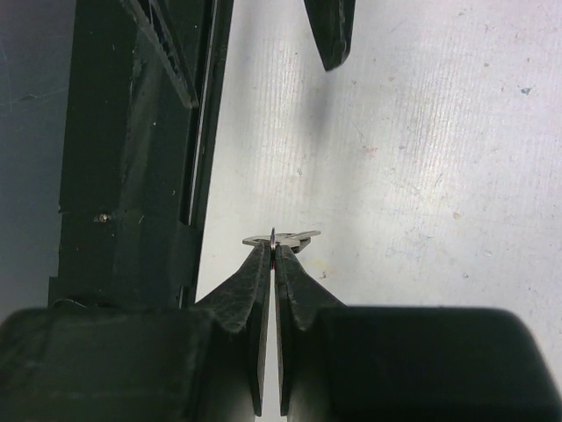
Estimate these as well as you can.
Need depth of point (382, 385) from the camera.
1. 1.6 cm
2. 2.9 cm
2.
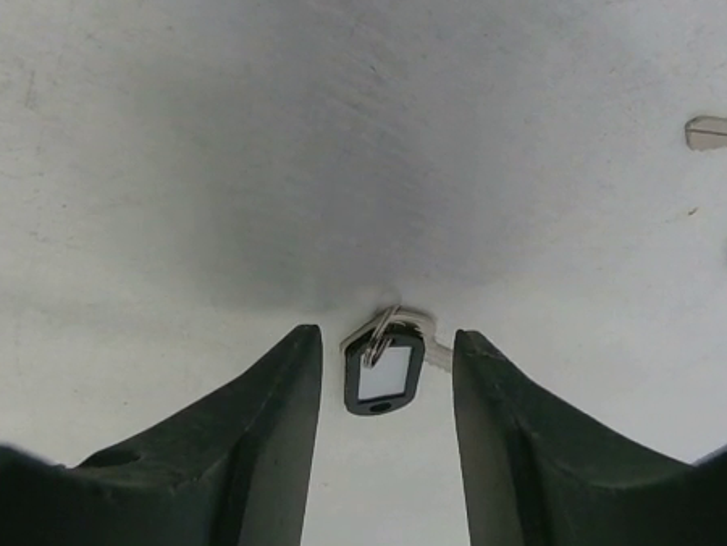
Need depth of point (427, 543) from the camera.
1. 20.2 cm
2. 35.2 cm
2.
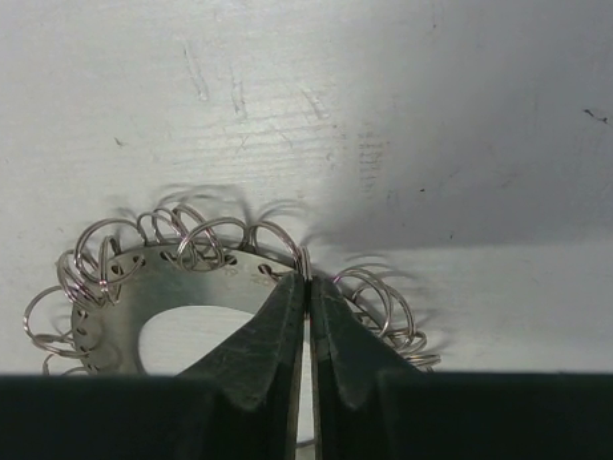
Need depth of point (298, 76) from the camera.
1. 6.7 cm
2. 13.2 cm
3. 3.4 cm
2.
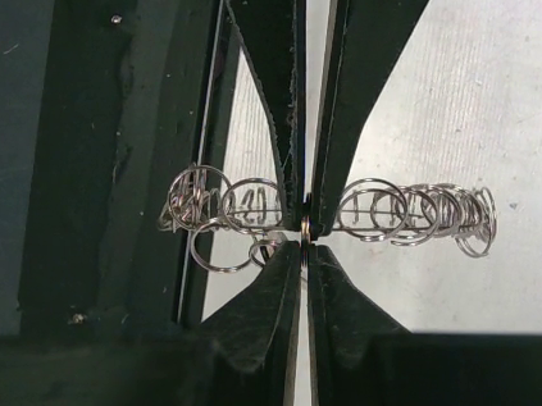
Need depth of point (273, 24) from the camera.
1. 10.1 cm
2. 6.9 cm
1.
